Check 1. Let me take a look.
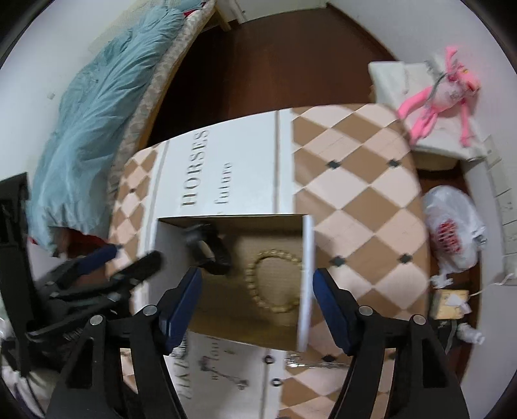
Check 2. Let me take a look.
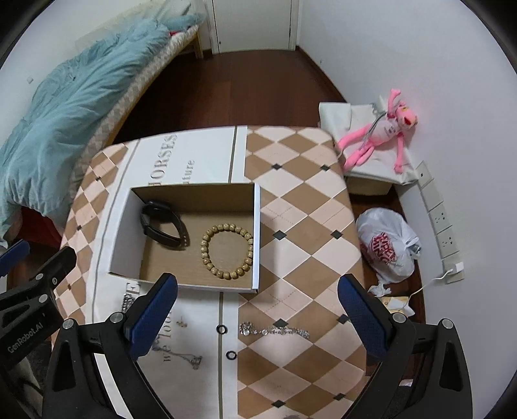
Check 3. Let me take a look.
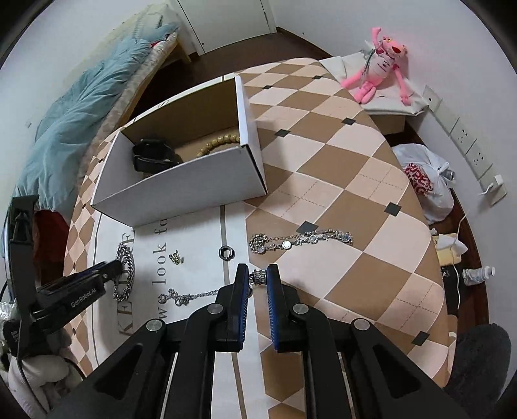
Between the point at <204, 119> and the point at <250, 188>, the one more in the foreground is the point at <250, 188>.
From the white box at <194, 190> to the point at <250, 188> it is 49 mm.
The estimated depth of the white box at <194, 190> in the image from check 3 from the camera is 166 mm.
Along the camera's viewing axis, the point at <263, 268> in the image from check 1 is 231 mm out.
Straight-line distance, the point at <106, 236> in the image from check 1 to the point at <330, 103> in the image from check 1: 986 mm.
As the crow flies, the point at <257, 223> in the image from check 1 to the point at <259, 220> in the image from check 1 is 11 mm.
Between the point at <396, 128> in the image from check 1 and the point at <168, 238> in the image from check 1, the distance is 348 mm.
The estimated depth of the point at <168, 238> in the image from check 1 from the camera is 235 mm.
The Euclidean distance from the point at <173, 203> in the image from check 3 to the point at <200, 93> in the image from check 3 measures 129 mm.
